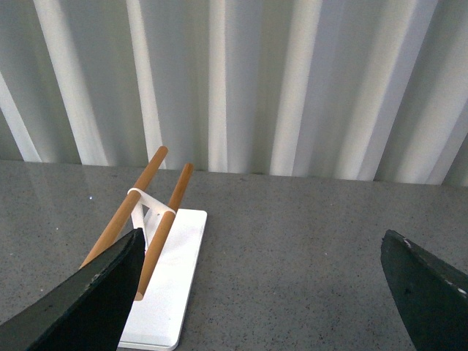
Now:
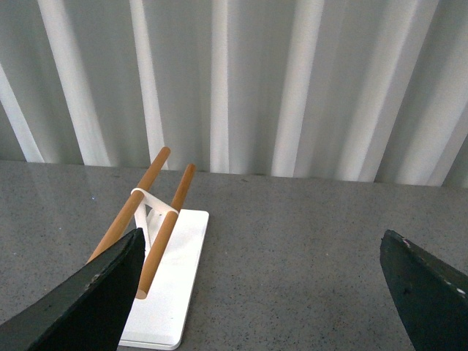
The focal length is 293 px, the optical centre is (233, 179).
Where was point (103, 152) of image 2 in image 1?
[101, 151]
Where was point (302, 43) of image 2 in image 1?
[300, 41]
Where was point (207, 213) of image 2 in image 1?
[205, 213]
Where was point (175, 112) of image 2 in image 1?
[172, 111]
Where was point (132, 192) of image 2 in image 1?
[129, 192]
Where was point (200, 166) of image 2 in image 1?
[198, 165]
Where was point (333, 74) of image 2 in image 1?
[331, 73]
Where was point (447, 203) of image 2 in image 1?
[447, 202]
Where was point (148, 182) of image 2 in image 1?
[145, 182]
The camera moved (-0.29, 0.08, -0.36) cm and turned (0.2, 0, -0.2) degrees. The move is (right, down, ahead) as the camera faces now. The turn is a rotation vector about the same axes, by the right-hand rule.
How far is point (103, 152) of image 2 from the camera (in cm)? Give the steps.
In image 1: (101, 151)
Lens distortion: small
With the camera's turn undone = (101, 151) rotated by (-0.2, 0, 0.2) degrees = (101, 152)
Shift in x = 101 - 103 = -2 px, too small to triangulate
Estimated depth: about 68.3 cm
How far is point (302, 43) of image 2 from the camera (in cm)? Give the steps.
In image 1: (300, 41)
Lens distortion: small
With the camera's turn undone = (300, 41) rotated by (-0.2, 0, 0.2) degrees = (300, 42)
Shift in x = 300 - 302 = -2 px, too small to triangulate
Estimated depth: about 53.3 cm
